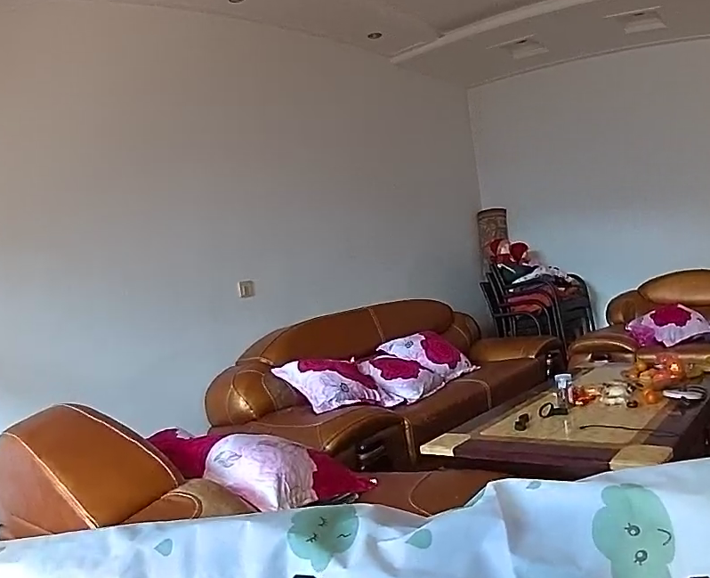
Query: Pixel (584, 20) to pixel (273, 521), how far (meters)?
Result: about 4.181 m
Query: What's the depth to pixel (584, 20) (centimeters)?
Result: about 348.3 cm
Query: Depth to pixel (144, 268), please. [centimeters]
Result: about 261.9 cm
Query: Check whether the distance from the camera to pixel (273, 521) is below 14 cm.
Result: no
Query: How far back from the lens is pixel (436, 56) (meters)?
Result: about 4.149 m
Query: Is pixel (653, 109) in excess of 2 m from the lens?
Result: yes
